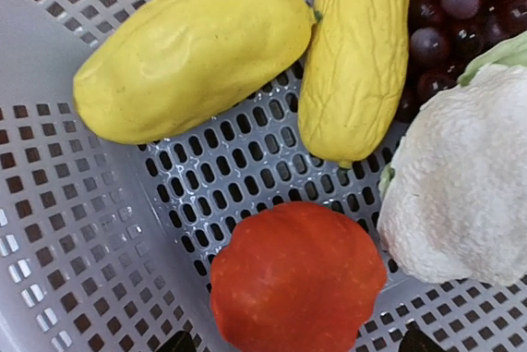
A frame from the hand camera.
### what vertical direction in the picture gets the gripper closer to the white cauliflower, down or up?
up

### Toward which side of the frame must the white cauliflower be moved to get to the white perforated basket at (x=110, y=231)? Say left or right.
left

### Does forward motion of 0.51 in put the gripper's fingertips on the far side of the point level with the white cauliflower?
No

